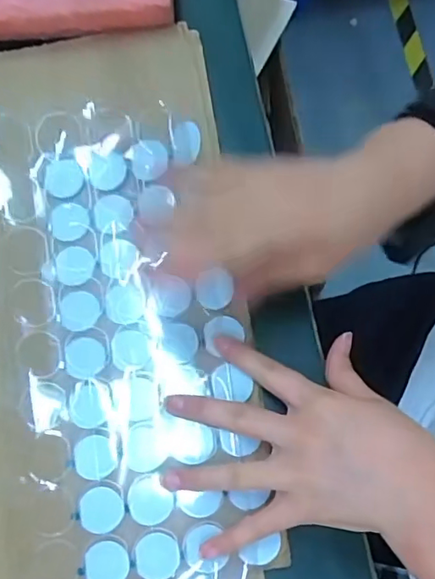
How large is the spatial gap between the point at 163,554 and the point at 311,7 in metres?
1.308

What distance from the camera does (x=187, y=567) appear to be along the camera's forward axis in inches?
10.68

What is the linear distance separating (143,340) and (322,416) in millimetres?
114

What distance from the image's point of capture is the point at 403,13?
1.364 m

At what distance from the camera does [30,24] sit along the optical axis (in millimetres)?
380

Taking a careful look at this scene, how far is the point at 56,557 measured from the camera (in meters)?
0.275

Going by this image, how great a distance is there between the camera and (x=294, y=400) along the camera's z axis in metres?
0.283

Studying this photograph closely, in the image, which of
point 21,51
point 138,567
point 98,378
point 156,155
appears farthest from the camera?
point 21,51

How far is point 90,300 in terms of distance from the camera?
0.327m

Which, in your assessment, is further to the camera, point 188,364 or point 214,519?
point 188,364

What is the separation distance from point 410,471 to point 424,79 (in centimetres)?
125.1

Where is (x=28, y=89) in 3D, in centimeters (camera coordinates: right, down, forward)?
(-12.6, -13.0, 38.9)

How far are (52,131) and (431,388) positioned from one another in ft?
0.978

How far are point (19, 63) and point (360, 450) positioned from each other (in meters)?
0.336

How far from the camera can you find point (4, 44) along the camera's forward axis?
15.69 inches

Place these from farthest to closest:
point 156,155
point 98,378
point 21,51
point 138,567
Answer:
1. point 21,51
2. point 156,155
3. point 98,378
4. point 138,567

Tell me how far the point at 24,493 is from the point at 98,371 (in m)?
0.079

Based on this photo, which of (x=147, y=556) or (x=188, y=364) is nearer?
(x=147, y=556)

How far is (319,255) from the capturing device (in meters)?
0.285

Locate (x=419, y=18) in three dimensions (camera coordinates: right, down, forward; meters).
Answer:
(0.470, -0.615, 1.376)

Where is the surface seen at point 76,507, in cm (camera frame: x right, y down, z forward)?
(-7.8, 12.1, 28.5)

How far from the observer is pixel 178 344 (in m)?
0.318

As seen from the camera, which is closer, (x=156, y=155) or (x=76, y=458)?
(x=76, y=458)
